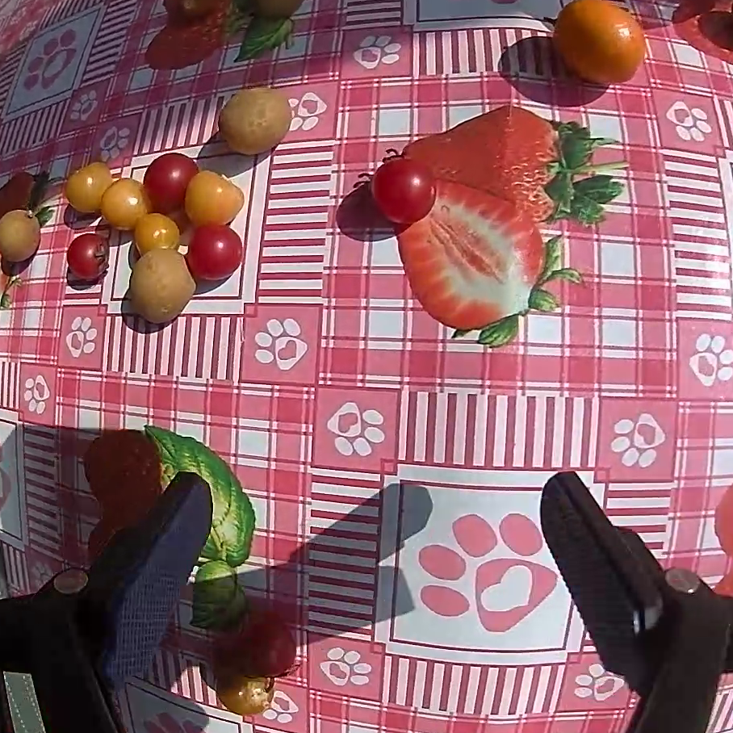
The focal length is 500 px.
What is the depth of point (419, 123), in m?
0.175
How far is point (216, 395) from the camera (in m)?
0.180
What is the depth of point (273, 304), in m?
0.179
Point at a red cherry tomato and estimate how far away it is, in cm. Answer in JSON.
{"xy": [402, 182], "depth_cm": 15.5}
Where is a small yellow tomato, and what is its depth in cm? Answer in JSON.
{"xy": [124, 203], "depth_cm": 17.6}
